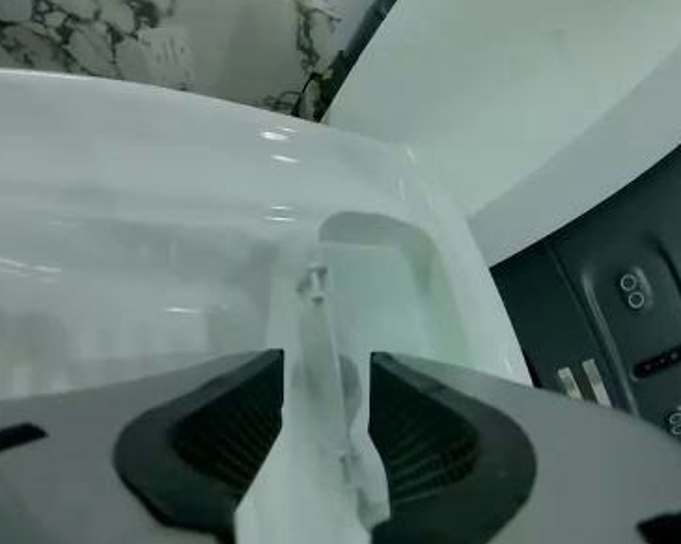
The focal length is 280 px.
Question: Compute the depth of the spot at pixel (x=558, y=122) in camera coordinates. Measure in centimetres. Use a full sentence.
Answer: Seen from the camera, the spot at pixel (x=558, y=122) lies at a depth of 11.3 centimetres.

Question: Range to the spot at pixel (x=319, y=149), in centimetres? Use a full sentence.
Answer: The spot at pixel (x=319, y=149) lies at roughly 14.4 centimetres from the camera.

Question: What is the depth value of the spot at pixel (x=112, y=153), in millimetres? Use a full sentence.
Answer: Seen from the camera, the spot at pixel (x=112, y=153) lies at a depth of 88 millimetres.

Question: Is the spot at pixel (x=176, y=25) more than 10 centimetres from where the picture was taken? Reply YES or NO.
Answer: YES.

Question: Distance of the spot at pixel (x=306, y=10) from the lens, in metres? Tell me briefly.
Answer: The depth of the spot at pixel (x=306, y=10) is 0.242 metres.

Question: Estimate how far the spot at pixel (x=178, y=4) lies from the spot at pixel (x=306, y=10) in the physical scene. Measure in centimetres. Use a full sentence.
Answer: The spot at pixel (x=306, y=10) and the spot at pixel (x=178, y=4) sit about 15.1 centimetres from each other.

